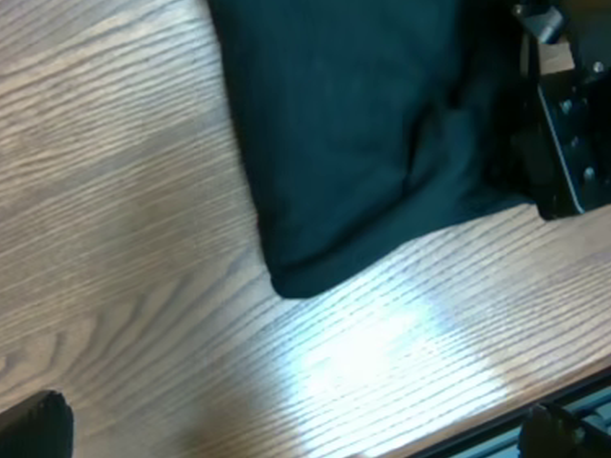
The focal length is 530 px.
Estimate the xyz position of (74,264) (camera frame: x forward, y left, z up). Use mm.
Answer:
(348, 154, -24)

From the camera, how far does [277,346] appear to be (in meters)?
0.377

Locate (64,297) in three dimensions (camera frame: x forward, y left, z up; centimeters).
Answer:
(35.3, 16.2, -4.6)

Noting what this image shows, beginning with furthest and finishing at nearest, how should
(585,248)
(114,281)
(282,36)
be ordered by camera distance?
1. (585,248)
2. (114,281)
3. (282,36)

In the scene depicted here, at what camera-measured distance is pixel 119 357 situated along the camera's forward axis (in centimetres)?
36.7

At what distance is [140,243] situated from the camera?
0.350 meters

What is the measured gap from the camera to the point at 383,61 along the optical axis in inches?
12.86

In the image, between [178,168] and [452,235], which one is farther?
[452,235]

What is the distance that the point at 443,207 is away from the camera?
344 mm

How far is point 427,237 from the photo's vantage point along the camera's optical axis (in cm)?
36.9

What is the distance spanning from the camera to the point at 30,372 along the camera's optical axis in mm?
362

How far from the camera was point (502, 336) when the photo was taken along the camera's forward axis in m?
0.394

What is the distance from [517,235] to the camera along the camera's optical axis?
0.376m

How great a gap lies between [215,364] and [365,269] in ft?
0.413

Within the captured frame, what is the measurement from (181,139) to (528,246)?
25.2 centimetres

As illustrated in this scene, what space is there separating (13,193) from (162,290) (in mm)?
112

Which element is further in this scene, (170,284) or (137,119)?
(170,284)

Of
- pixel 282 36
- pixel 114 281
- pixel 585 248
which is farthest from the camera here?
pixel 585 248

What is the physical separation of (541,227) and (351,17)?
198 mm

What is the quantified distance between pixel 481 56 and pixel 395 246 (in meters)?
0.131

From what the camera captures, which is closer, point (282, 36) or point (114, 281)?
point (282, 36)

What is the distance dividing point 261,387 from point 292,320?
56 mm

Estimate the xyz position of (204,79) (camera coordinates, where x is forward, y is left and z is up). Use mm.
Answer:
(330, 63, 93)
